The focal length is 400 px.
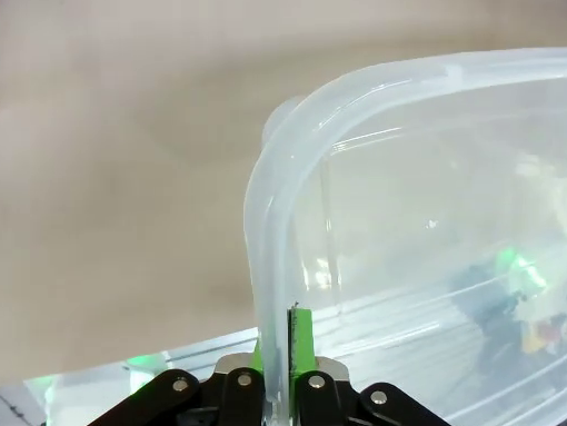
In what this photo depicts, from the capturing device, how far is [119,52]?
27.1 cm

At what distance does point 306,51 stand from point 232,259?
0.193 meters

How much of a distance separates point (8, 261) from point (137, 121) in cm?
17.6

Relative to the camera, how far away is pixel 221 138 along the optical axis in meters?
0.319

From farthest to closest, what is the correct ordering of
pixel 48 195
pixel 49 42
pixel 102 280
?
1. pixel 102 280
2. pixel 48 195
3. pixel 49 42

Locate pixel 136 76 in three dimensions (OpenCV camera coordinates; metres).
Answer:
(-0.110, -0.106, 0.282)

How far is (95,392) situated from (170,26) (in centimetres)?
45.9

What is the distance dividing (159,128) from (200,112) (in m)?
0.035

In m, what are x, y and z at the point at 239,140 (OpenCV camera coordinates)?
(-0.035, -0.059, 0.324)

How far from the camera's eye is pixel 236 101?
310 millimetres

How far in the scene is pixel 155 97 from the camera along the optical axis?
0.291 metres

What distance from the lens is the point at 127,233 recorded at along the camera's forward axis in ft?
1.068

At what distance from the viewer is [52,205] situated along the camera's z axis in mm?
298

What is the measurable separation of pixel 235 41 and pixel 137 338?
0.948 ft

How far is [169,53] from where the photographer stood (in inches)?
11.12

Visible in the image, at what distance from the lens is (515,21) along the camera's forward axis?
34.7 cm

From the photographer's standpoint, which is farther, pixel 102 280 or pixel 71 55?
pixel 102 280

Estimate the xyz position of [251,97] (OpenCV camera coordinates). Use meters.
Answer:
(-0.025, -0.093, 0.313)

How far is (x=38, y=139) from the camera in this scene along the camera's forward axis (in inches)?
10.83

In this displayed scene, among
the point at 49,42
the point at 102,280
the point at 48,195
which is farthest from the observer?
the point at 102,280

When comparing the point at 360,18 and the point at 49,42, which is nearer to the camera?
the point at 49,42

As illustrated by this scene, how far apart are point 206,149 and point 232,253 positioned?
0.322 ft

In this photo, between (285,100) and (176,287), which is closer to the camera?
(285,100)
